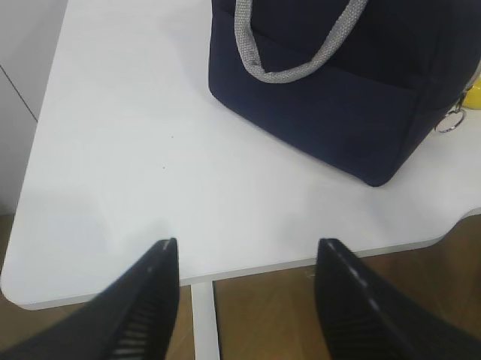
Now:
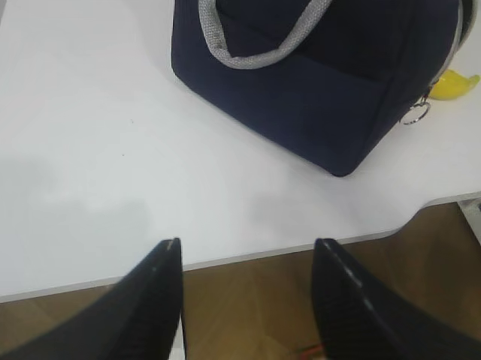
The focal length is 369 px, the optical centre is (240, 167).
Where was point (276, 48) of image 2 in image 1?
[309, 61]
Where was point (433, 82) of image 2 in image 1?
[467, 88]
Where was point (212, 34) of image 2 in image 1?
[247, 52]
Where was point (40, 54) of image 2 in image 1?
[89, 80]
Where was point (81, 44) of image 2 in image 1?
[126, 70]
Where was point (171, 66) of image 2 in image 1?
[208, 86]
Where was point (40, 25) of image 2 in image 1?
[89, 54]
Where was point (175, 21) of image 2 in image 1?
[212, 43]
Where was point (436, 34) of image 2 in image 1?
[466, 40]
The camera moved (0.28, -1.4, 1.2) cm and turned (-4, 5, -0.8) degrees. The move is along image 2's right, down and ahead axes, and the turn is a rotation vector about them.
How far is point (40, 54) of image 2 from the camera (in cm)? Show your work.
In image 1: (89, 80)
Lens distortion: small
With the camera's turn undone = (89, 80) rotated by (4, -5, 0.8) degrees = (48, 46)
Shift in x = 48 - 40 = 8 px, too small to triangulate
Depth by eye ~ 42.3 cm
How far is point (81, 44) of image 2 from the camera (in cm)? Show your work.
In image 1: (126, 70)
Lens distortion: small
With the camera's turn undone = (126, 70) rotated by (4, -5, 0.8) degrees = (88, 36)
Shift in y = 36 - 44 = -8 px, too small to triangulate
Depth by eye ~ 43.5 cm
